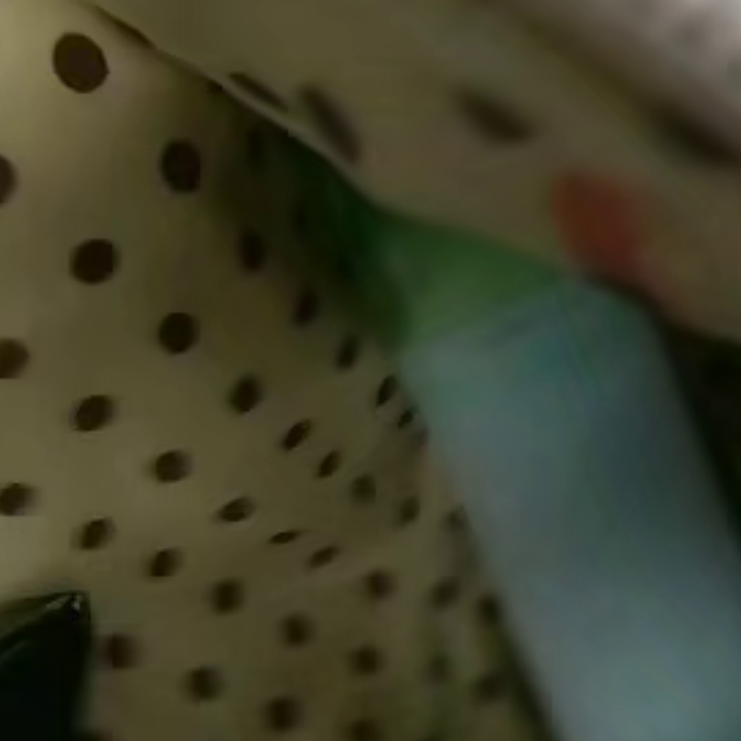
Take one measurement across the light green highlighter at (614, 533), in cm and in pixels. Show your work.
Actual size ~ 2.2 cm
Opposite edges: (499, 588), (715, 486)
Size in pixels = sqrt((715 - 499)**2 + (588 - 486)**2) = 239 px
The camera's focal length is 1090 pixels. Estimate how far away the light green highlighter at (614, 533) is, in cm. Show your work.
Depth = focal length * actual size / size in pixels = 1090 * 2.2 / 239 = 10.0 cm
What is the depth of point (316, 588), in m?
0.107
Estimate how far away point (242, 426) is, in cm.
10.2
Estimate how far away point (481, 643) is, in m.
0.112
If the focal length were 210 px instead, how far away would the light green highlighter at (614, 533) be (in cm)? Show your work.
Depth = focal length * actual size / size in pixels = 210 * 2.2 / 239 = 1.9 cm
